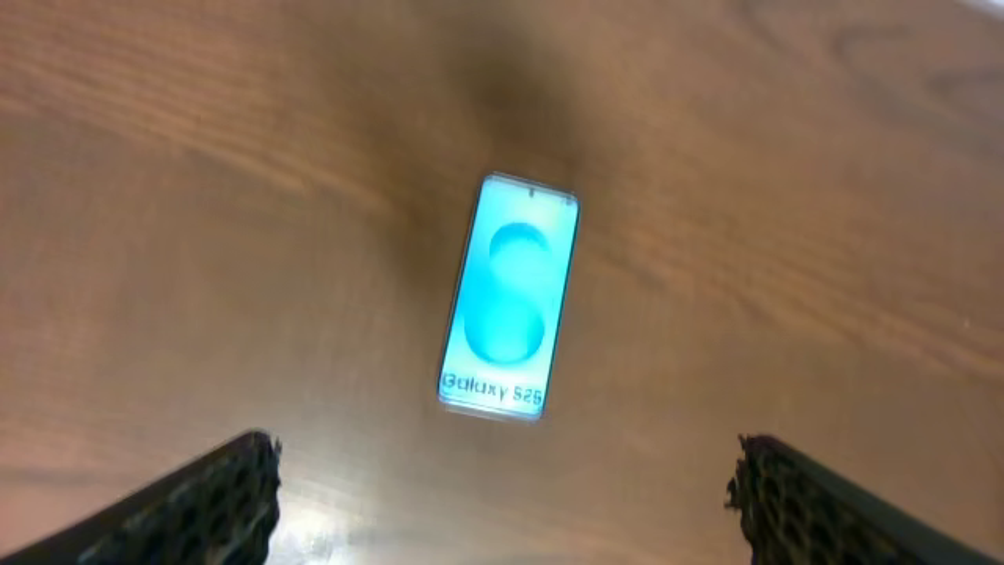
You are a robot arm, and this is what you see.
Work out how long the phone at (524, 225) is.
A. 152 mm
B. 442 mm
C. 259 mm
A.
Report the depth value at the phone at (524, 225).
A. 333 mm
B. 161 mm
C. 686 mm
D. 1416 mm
A.
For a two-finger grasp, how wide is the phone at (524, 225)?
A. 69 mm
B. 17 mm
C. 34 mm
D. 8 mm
A.
